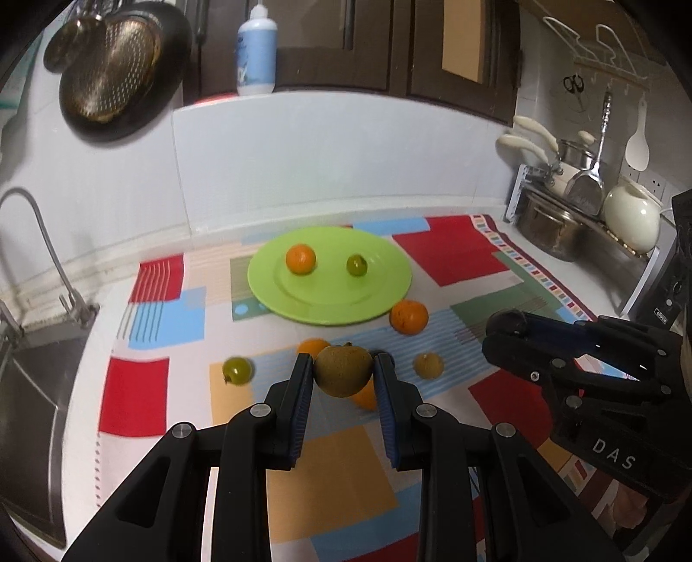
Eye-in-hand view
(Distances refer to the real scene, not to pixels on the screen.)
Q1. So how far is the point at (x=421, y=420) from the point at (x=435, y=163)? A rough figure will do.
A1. My estimate is 20 in.

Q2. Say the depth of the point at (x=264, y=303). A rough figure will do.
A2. It's about 11 in away.

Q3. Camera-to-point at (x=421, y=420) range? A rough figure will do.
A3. Close to 3 in.

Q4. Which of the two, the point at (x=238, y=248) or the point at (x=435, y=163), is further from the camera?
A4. The point at (x=435, y=163) is farther.

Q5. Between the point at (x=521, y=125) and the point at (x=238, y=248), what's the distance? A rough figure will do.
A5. About 24 in.

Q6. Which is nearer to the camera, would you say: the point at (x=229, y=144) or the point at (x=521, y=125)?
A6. The closer one is the point at (x=229, y=144).

